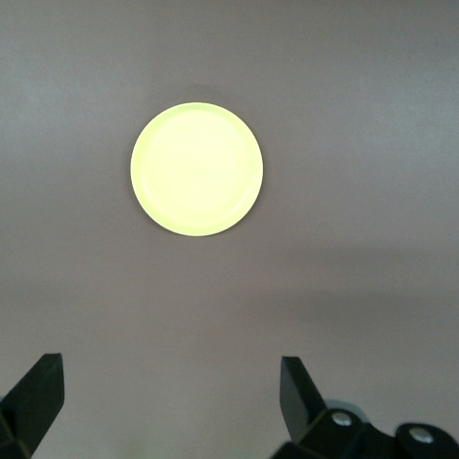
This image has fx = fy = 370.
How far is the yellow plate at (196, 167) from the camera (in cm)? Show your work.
Real size ≈ 18.5 cm
Edge pixels: (196, 102), (196, 235)
Size in the image = 235 − 102 = 133 px
Depth = focal length × real size / size in the image = 370 × 18.5 / 133 = 51.5 cm
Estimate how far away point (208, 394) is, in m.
0.60
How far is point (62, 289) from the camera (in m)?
0.57
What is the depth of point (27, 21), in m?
0.50
